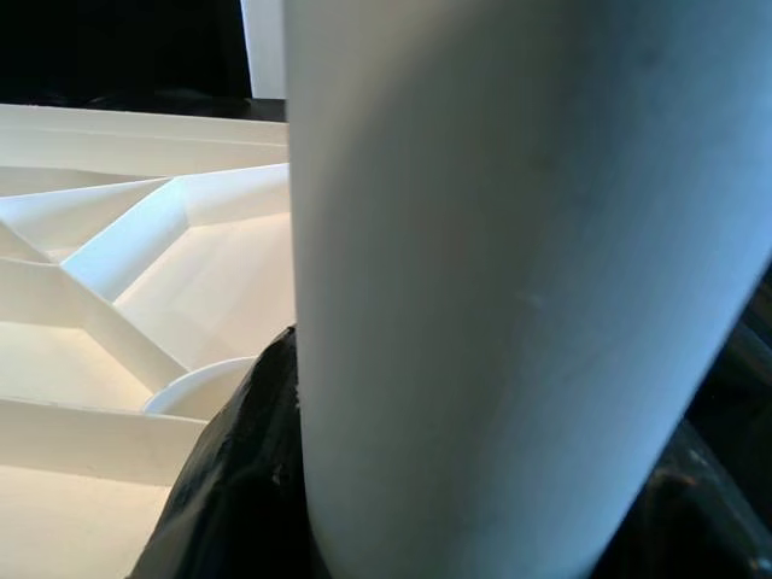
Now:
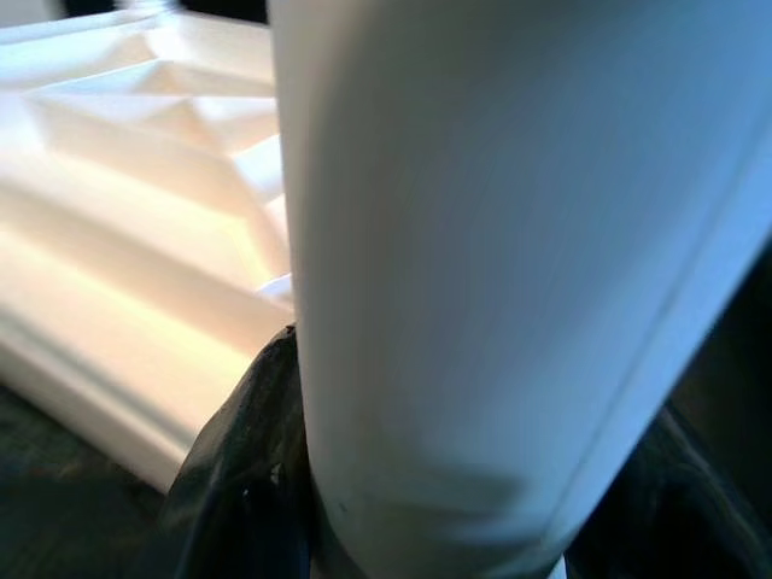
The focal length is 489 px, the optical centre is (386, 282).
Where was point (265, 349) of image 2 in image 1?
on the gripper
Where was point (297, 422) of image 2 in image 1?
on the gripper
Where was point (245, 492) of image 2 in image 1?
on the gripper
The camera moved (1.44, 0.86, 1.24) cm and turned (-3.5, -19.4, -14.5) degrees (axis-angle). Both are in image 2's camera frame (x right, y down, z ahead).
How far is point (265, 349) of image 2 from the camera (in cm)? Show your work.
Same point in image 1: it moves with the camera, so can't triangulate
Estimated depth ≈ 7.6 cm
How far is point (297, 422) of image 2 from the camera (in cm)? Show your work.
Same point in image 1: it moves with the camera, so can't triangulate
Estimated depth ≈ 6.3 cm
